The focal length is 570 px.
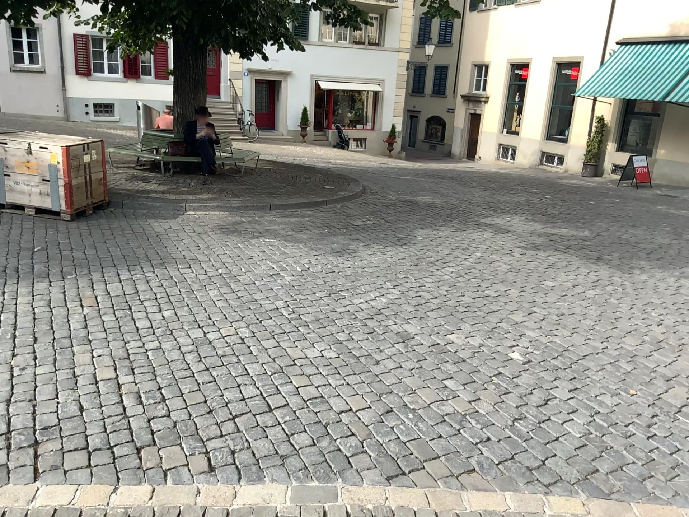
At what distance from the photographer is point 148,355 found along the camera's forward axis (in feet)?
13.8

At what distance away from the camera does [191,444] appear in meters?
3.28

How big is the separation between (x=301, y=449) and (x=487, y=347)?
204 cm

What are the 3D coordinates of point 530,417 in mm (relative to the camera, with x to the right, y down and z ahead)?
(1261, 1045, 3781)

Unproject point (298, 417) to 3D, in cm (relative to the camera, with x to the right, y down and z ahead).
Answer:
(-25, 99, 360)

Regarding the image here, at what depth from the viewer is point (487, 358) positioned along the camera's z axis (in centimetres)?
453

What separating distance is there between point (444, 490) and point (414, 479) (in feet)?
0.55

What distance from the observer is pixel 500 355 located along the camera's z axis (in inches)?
180

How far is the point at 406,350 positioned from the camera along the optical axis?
4.58 meters

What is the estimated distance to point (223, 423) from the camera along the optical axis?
138 inches

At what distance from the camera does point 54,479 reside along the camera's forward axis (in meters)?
2.90

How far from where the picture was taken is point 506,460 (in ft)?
11.0

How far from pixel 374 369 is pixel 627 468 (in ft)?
5.69

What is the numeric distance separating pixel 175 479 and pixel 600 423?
8.81ft

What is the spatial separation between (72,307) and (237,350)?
1.60 meters

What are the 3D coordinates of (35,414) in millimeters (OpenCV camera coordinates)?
(-1805, 926, 3408)

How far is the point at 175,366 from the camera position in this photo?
4.09 m
